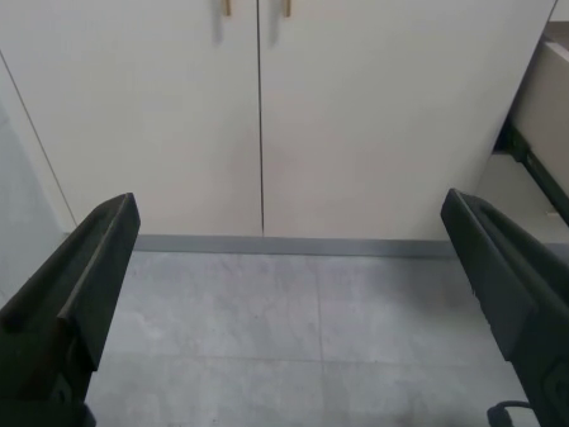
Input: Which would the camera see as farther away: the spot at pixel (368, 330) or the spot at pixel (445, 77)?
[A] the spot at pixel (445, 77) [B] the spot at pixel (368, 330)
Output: [B]
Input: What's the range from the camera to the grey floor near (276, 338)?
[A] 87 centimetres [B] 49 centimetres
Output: [A]
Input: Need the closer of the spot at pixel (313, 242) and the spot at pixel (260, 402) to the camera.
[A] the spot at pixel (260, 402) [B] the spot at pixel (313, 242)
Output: [A]
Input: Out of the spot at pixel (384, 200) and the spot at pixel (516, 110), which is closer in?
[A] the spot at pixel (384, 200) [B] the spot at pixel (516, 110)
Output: [B]
